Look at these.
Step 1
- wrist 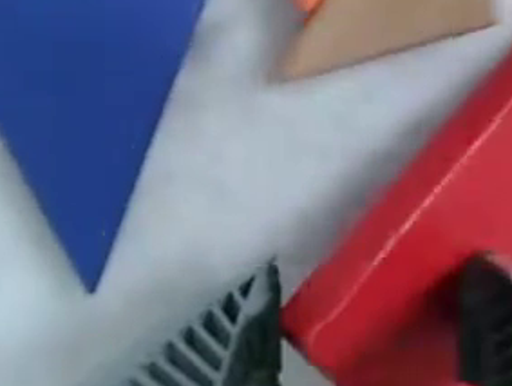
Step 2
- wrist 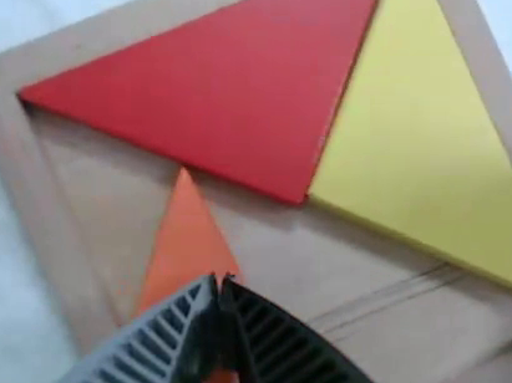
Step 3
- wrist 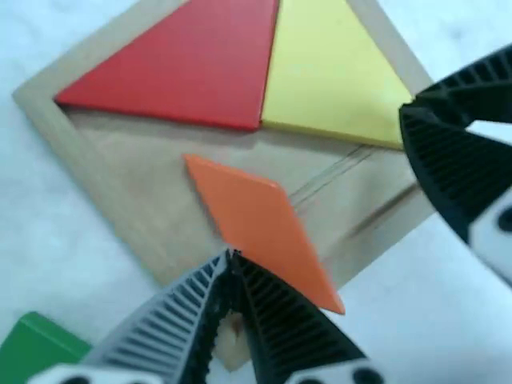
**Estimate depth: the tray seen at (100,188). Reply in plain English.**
Somewhere near 12.7 cm.

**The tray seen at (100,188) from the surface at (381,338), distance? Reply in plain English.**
I get 11.7 cm.

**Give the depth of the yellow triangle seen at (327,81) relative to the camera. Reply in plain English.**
Maybe 12.7 cm.

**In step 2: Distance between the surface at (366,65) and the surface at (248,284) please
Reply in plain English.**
Straight line: 6.0 cm.

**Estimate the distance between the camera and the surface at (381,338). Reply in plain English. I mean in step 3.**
Close to 13.8 cm.

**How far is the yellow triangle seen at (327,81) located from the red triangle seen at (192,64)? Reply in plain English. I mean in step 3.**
Just about 4.7 cm.

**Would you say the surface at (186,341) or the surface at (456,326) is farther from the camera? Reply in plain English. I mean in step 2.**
Farther: the surface at (456,326)

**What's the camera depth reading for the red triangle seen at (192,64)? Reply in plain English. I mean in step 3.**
It's about 12.4 cm away.

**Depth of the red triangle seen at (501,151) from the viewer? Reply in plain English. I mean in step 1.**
The red triangle seen at (501,151) sits about 10.8 cm away.

